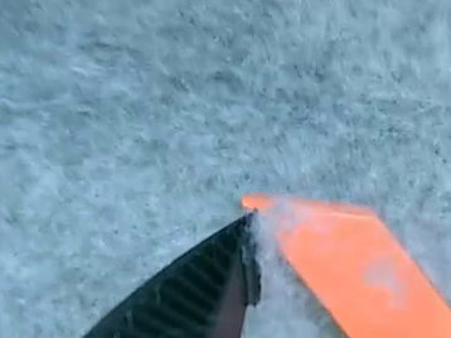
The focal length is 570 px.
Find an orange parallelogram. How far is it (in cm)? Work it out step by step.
Location: (362, 276)
Endpoints: (321, 303), (397, 242)
Size in the image = √((397 - 321)² + (303 - 242)²) = 97 px
Real size ≈ 2.5 cm
Distance from the camera = focal length × real size / size in the image = 570 × 2.5 / 97 = 14.7 cm
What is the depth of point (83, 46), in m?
0.147
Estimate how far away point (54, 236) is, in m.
0.152
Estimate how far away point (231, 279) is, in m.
0.113
